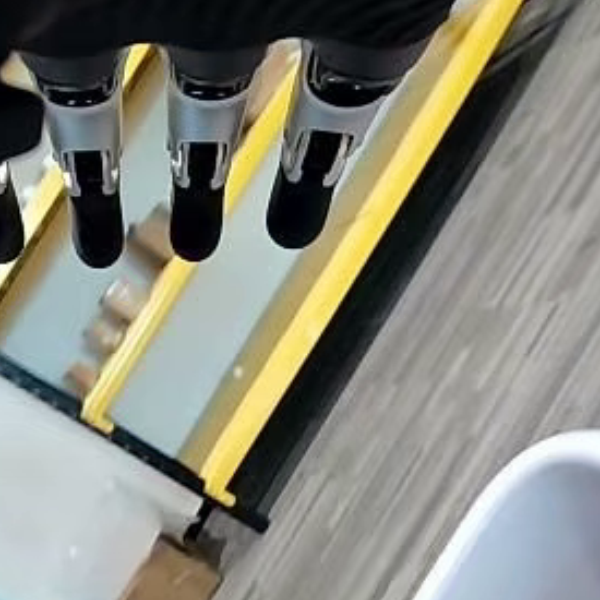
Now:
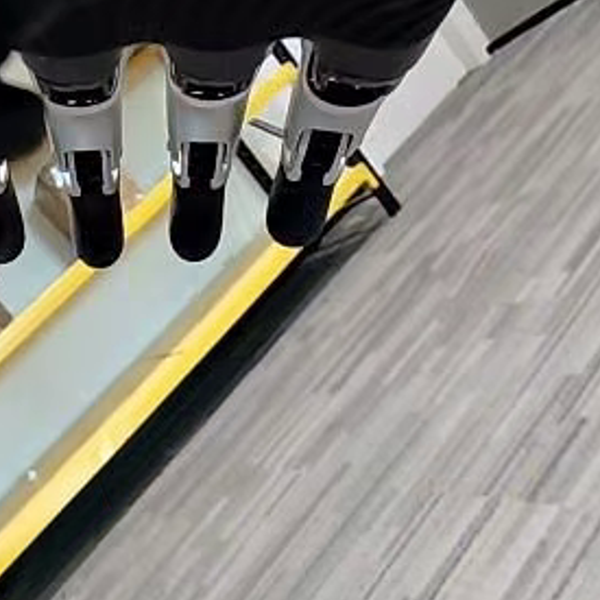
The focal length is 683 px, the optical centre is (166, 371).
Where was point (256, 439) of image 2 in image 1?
[484, 281]
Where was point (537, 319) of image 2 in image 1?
out of view
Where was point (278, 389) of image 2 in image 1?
[494, 223]
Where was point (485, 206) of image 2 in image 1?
out of view
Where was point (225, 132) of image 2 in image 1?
on the gripper
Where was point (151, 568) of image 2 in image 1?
[399, 432]
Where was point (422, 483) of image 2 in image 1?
out of view
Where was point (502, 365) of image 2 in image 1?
out of view
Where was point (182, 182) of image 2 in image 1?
on the gripper
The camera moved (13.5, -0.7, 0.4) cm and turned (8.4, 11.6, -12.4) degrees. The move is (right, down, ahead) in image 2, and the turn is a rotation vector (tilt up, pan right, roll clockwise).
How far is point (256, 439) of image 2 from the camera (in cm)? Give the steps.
Match in image 1: (484, 281)
Lens distortion: small
With the camera's turn undone = (484, 281) rotated by (-8.4, -11.6, 12.4) degrees = (329, 435)
Parallax in x = 329 − 256 = 73 px
Pixels from centre = 329 − 166 = 163 px
Depth = (focal length × move right − pixels from centre × move ahead) / parallax = (683 × 13.5 − 163 × 0.4) / 73 = (9220.5 − 65.2) / 73 = 9155.3 / 73 = 125.4 cm
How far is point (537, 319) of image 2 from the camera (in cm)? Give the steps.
Match in image 1: out of view, so can't triangulate
Depth ≈ 93.2 cm
